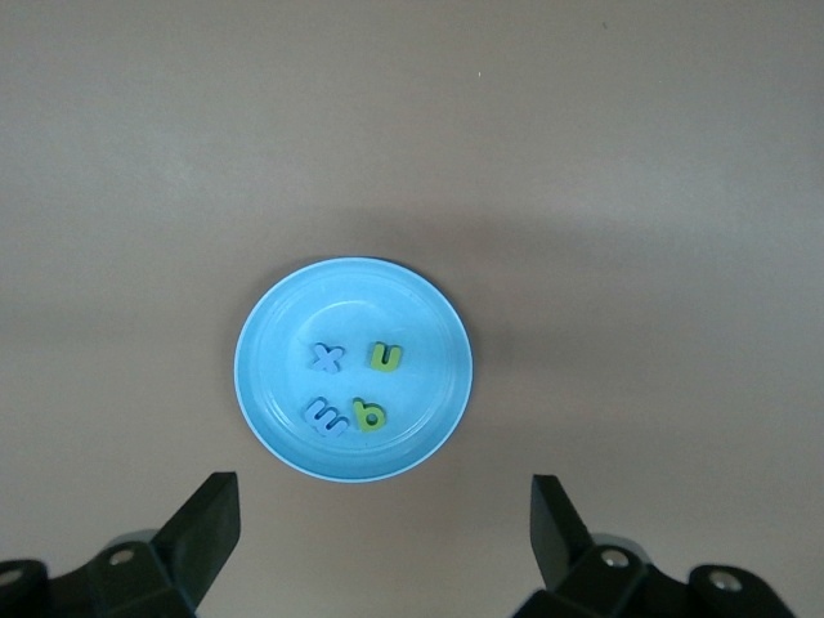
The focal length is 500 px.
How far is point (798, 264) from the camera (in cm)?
46.7
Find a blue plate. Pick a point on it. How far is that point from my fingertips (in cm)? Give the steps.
Where the fingertips would meet: at (384, 503), depth ≈ 16.4 cm
Blue plate: at (353, 357), depth ≈ 43.9 cm
Ahead = object depth - fingertip depth = 43.9 - 16.4 = 27.5 cm
Right of the fingertips ≈ -4.5 cm
Down from the fingertips ≈ -2.5 cm
Straight-line distance = √(ahead² + right² + down²) = √(27.5² + (-4.5)² + (-2.5)²) = 28.0 cm
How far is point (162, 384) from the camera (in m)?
0.43
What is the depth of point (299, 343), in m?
0.43
